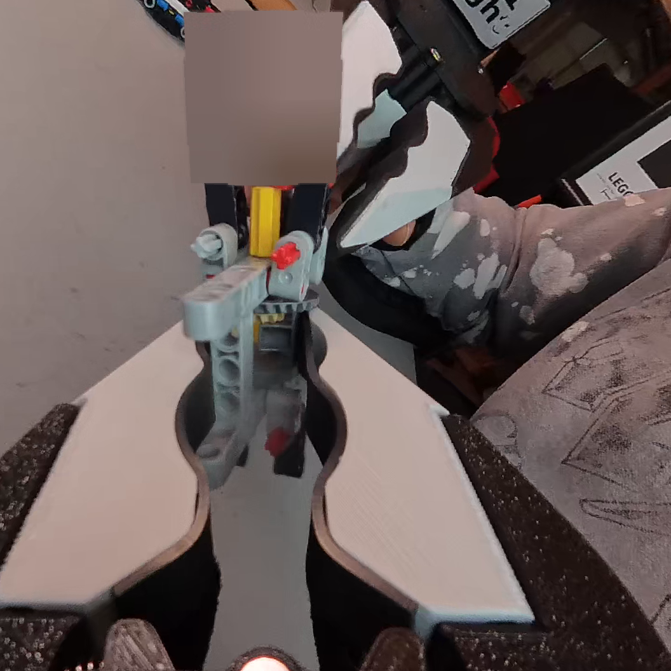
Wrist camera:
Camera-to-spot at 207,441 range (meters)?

0.110 meters.

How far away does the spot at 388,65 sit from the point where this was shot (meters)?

0.188 meters.

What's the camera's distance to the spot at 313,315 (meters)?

0.126 meters.

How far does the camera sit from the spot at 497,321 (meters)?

0.430 meters.

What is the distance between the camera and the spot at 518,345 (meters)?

0.423 meters.

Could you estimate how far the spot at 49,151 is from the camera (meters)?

0.226 meters.

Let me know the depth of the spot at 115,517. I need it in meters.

0.069 meters.

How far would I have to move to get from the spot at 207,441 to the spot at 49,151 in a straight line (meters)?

0.191 meters.

